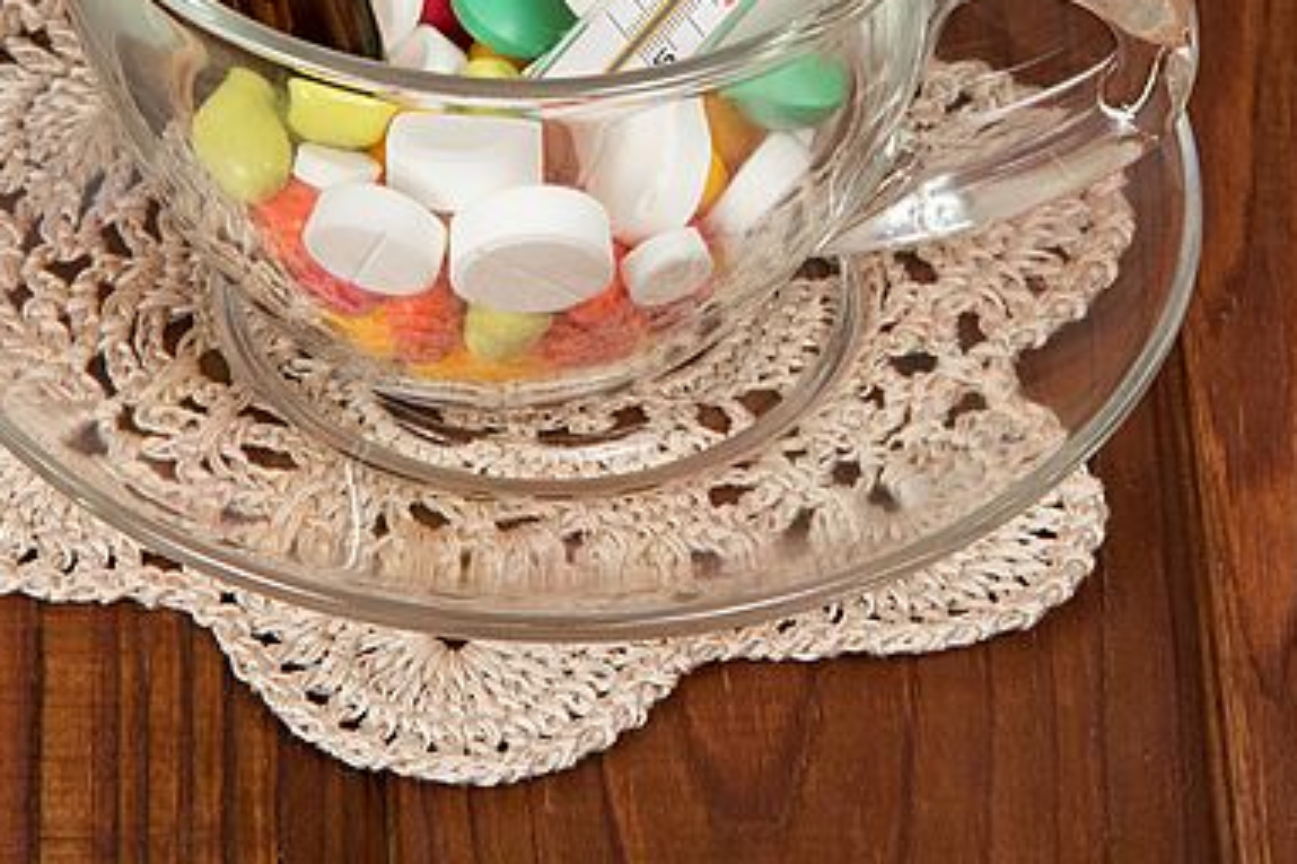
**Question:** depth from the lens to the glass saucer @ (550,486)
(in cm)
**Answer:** 63.5 cm

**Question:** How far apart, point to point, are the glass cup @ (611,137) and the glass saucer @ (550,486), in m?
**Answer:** 0.060 m

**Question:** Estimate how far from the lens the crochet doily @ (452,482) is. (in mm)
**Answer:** 633 mm

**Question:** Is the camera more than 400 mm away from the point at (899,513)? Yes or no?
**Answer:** yes

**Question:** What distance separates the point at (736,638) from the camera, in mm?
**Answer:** 633 mm

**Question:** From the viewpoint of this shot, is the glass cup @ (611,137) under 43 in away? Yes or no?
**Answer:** yes

